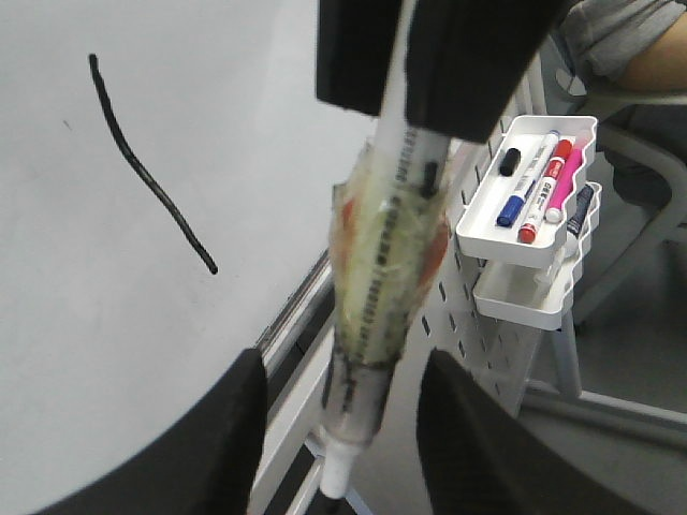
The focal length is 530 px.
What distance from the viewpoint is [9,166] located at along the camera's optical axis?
6.53 inches

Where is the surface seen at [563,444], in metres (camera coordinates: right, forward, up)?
(0.428, 1.044, -0.408)

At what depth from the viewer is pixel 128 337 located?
20.4 centimetres

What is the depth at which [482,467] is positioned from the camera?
0.074m

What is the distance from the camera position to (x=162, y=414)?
22.0cm

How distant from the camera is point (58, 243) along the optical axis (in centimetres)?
18.0

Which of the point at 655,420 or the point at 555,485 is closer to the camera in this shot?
the point at 555,485

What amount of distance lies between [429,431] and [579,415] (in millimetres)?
1115

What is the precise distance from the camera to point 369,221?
0.092 metres

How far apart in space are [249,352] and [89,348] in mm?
113

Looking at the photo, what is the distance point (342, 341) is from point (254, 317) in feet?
0.534

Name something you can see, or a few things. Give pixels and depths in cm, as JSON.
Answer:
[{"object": "marker tray", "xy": [526, 215], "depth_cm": 49.5}]

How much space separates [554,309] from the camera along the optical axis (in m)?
0.505

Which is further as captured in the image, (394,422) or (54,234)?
(394,422)

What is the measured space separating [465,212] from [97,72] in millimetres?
379

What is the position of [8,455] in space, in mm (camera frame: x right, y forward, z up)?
(-109, 174, -71)

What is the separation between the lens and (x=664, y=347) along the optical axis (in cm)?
118.3

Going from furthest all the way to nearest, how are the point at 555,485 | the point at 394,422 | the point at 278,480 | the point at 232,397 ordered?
the point at 394,422 → the point at 278,480 → the point at 232,397 → the point at 555,485
